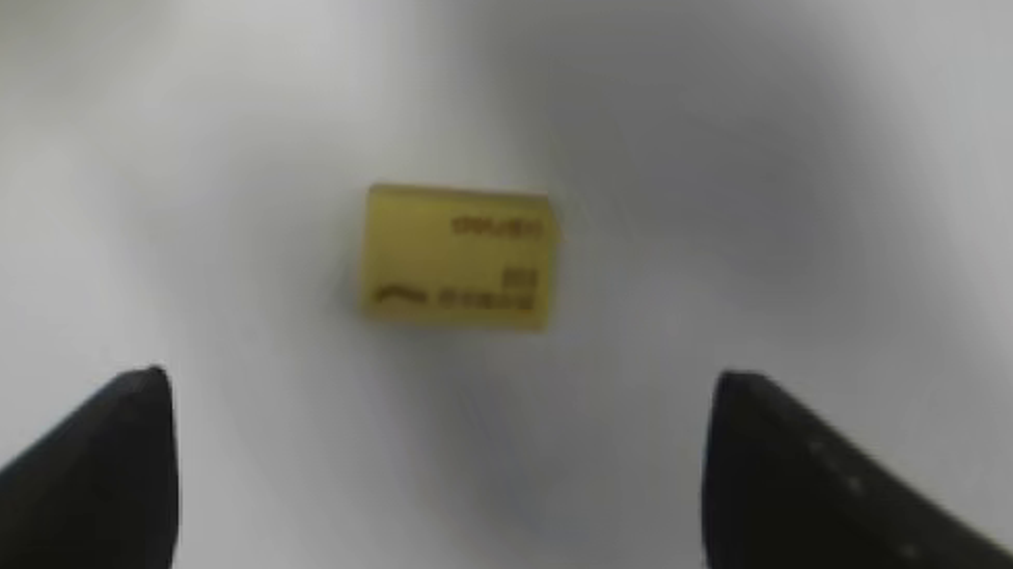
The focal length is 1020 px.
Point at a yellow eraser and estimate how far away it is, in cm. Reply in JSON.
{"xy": [453, 256], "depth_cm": 17.0}
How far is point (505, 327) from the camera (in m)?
0.17
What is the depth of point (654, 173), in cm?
18.0
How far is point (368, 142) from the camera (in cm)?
17.9
